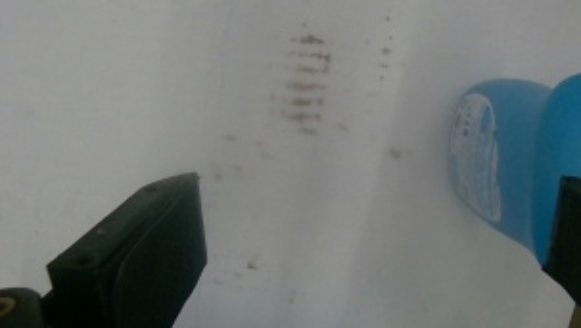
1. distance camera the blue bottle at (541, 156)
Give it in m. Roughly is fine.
About 0.15 m.
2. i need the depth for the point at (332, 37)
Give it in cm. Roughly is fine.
Its depth is about 30 cm.
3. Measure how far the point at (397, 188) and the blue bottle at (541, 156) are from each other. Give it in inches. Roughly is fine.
They're about 6 in apart.
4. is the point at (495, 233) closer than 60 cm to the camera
yes
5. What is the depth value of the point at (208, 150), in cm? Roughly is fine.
33 cm or so.
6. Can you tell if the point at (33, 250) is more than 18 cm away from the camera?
yes
